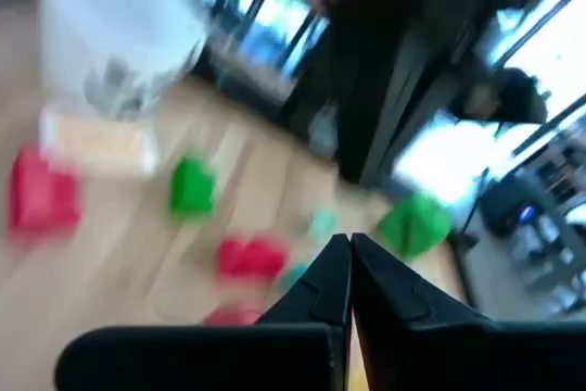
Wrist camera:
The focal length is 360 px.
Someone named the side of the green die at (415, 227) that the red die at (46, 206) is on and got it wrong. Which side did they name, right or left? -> right
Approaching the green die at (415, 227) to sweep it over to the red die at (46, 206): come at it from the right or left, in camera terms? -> right
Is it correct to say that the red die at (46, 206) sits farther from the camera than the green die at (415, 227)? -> no
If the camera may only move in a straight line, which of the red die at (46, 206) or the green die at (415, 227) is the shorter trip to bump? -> the red die
